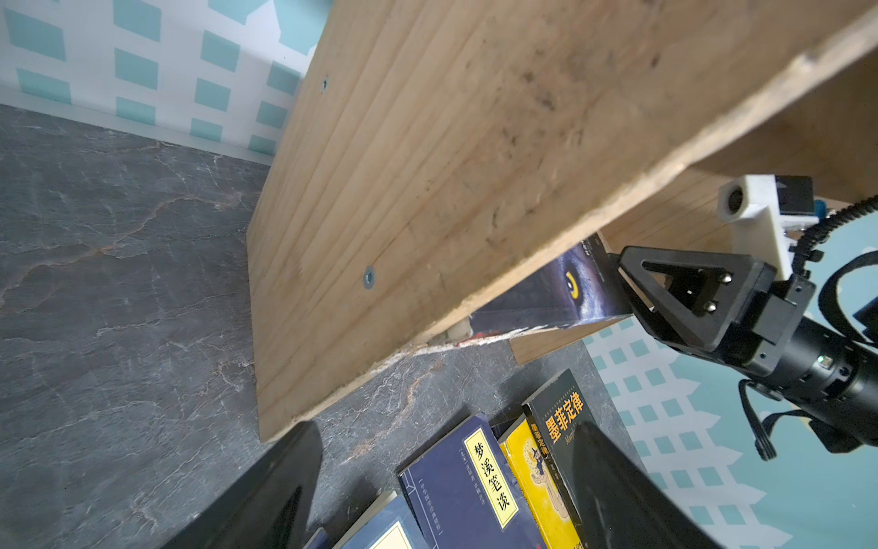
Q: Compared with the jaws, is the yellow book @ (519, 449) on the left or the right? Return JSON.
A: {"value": "right"}
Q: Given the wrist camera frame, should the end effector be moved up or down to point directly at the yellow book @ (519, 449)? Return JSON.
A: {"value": "down"}
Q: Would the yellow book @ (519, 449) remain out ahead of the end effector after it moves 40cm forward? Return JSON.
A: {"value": false}
